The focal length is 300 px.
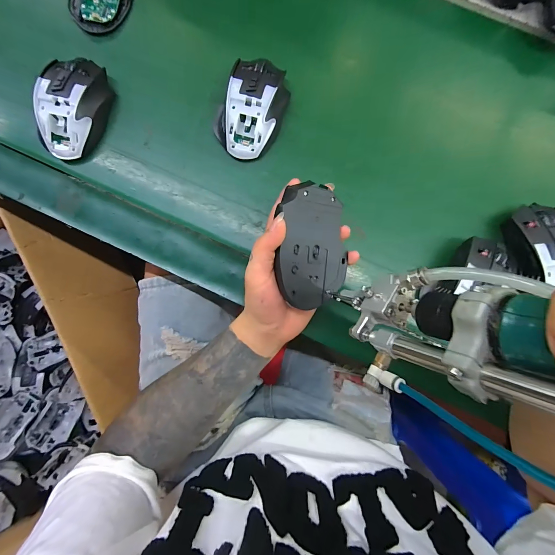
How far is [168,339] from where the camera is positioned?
0.392 m

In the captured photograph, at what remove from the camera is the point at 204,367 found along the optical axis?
30.5 centimetres

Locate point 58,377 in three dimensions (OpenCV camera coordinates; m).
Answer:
(-0.425, 0.190, 0.555)

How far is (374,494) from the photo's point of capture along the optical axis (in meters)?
0.320

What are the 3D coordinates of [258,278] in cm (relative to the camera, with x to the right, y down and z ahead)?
(-1.9, 0.0, 26.1)

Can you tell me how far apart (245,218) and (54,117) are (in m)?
0.233

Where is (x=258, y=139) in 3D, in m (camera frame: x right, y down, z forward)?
(-0.023, -0.157, 0.324)

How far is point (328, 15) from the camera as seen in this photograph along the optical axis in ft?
1.262

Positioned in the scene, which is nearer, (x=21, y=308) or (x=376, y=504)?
(x=376, y=504)

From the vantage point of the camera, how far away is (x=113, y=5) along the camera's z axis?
0.329 meters

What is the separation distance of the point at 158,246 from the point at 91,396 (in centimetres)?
30.3

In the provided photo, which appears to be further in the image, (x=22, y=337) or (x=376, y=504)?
(x=22, y=337)

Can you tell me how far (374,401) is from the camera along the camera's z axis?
18.49 inches

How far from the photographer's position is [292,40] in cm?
39.6

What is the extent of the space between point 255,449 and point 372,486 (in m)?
0.128

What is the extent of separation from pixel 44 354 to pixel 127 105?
497 mm

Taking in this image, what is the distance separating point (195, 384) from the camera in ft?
1.008

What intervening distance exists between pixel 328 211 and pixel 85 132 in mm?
284

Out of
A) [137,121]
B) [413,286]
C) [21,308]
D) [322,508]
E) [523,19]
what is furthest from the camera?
[21,308]

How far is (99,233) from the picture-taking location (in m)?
0.314

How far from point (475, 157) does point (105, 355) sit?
640mm

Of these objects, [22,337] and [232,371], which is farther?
[22,337]

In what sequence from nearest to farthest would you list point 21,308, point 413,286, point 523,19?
1. point 413,286
2. point 523,19
3. point 21,308
